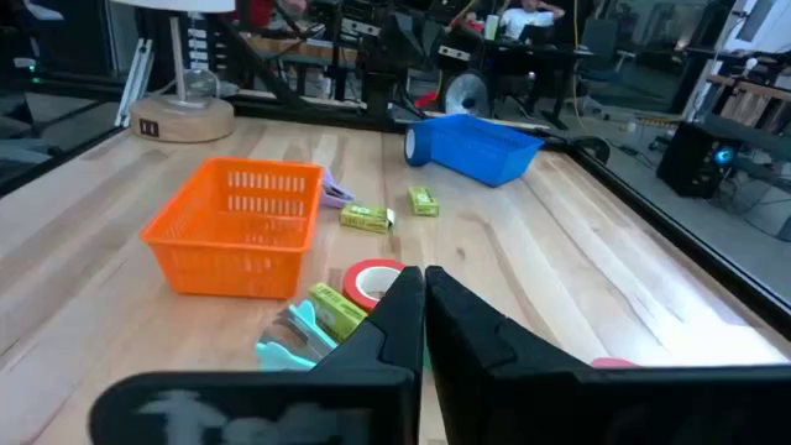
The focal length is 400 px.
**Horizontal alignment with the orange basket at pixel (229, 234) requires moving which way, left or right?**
left

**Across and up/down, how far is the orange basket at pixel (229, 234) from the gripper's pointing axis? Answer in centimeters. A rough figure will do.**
left 17, down 9

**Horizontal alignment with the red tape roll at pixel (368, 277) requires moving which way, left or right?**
left

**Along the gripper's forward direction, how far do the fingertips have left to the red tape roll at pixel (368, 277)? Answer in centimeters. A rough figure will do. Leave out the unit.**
19

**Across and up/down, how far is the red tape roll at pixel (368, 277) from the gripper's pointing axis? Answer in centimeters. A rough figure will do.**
left 3, down 10

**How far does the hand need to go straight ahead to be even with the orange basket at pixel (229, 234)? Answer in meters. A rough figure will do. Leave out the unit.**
0.26

